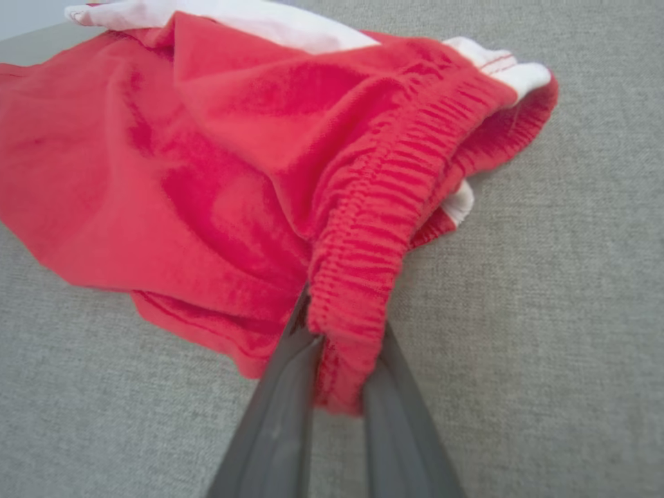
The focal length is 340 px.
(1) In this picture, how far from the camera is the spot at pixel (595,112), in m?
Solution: 0.117
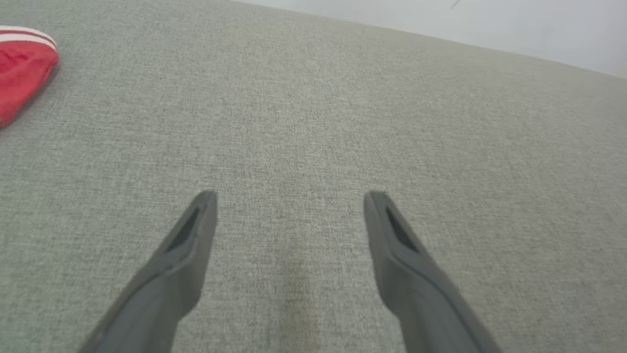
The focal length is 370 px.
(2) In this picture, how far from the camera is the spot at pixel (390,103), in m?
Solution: 0.240
